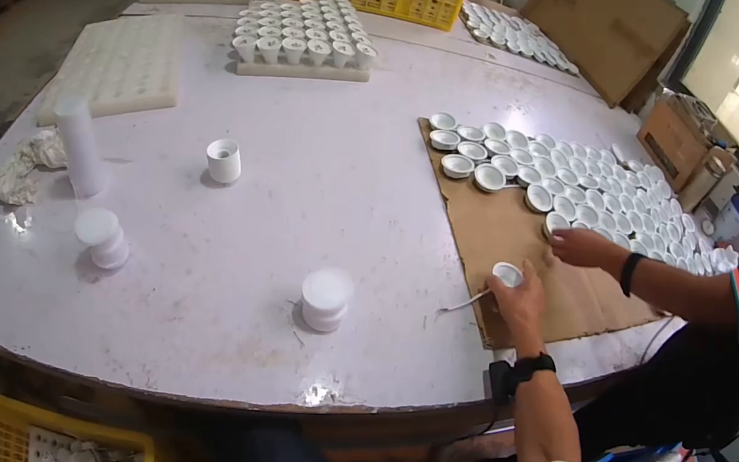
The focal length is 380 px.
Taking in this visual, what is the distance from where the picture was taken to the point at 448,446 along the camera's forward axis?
112.1 cm

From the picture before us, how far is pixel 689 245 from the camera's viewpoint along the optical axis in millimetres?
913

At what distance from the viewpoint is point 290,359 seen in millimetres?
489

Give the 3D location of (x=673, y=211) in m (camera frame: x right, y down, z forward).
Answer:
(1.060, -0.044, 1.006)

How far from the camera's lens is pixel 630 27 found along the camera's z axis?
145.1 centimetres

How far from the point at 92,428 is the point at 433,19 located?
1886 mm

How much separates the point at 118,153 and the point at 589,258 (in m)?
0.912

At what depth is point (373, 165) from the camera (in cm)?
79.2

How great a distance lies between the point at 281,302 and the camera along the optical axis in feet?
1.776

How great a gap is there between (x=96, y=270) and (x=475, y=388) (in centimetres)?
60.7

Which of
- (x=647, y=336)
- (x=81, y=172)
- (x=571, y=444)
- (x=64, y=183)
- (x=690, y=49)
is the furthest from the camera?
(x=690, y=49)

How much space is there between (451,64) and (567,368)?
1.100 meters

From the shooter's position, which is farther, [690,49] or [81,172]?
[690,49]

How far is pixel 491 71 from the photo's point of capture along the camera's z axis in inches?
52.00

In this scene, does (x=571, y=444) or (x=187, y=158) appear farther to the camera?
(x=187, y=158)

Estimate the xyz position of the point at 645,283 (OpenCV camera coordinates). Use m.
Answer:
(0.443, 0.093, 0.489)

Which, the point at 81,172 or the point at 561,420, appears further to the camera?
the point at 81,172

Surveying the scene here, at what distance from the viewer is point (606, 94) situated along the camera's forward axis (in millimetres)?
1525

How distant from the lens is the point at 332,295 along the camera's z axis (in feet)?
1.672

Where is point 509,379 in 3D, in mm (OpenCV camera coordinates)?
(200, 215, 488)

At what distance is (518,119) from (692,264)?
2.446 ft

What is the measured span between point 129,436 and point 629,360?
1051 mm

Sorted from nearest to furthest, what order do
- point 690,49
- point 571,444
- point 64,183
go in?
point 571,444, point 64,183, point 690,49
